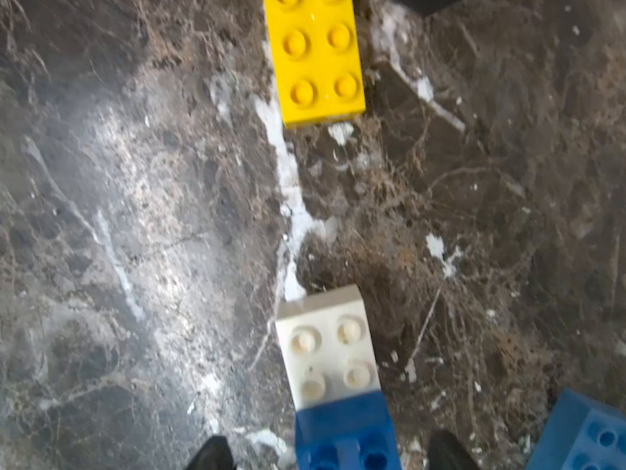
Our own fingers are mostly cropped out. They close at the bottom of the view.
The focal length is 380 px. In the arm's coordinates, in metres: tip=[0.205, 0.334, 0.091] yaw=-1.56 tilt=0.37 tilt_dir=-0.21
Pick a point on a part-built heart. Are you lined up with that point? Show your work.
Part-built heart: pixel (329, 354)
Going straight down, the gripper lands at: (322, 382)
Offset right in the image ≈ 0.003 m
Offset up in the image ≈ 0.009 m
Image right, in the arm's axes = (cos(yaw), sin(yaw)) = (cos(-1.56), sin(-1.56)) = (0.011, -1.000)
Image up, in the arm's axes = (-sin(yaw), cos(yaw)) = (1.000, 0.011)
Move = offset right · image right + offset up · image up = 0.003 · (0.011, -1.000) + 0.009 · (1.000, 0.011) = (0.009, -0.003) m
Goal = tip + move = (0.205, 0.334) + (0.009, -0.003) = (0.214, 0.331) m
Distance to move = √(0.009² + (-0.003)²) = 0.009 m
Lined up (within 0.02 m)? 0.009 < 0.02, so yes
